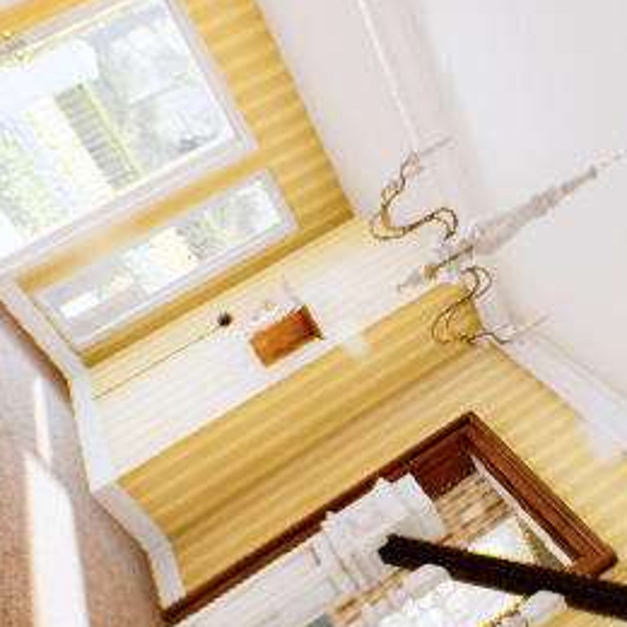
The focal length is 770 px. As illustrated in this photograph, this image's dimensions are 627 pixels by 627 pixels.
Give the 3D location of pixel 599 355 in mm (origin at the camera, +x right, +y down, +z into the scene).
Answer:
(1836, 270, 4688)

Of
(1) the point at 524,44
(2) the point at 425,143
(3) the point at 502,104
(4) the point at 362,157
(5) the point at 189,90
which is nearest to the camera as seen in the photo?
(1) the point at 524,44

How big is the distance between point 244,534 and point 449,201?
8.96ft

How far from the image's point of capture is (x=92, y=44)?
7144cm

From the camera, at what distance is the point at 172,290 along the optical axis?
22.9 feet

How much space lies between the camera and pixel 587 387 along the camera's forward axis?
16.3 feet

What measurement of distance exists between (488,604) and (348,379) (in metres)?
3.35

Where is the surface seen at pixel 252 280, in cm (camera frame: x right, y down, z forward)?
(-47, -26, 700)

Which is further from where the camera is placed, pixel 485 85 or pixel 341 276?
pixel 341 276

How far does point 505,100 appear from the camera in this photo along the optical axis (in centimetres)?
412

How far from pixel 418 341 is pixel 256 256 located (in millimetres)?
1872

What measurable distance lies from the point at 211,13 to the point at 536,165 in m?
3.12

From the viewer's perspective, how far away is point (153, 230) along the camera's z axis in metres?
6.72

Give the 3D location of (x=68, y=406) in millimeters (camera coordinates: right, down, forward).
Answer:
(-1799, 741, 6317)

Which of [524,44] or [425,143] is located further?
[425,143]

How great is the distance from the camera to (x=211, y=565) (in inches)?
211

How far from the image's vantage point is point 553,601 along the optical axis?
211 cm

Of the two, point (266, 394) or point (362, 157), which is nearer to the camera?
point (266, 394)

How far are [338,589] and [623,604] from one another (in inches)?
39.2

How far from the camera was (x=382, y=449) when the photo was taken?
5.52 m

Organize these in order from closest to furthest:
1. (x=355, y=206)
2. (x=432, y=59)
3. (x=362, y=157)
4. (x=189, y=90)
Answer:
1. (x=432, y=59)
2. (x=362, y=157)
3. (x=355, y=206)
4. (x=189, y=90)

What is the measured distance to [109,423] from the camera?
6.09 metres

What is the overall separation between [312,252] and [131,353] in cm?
174
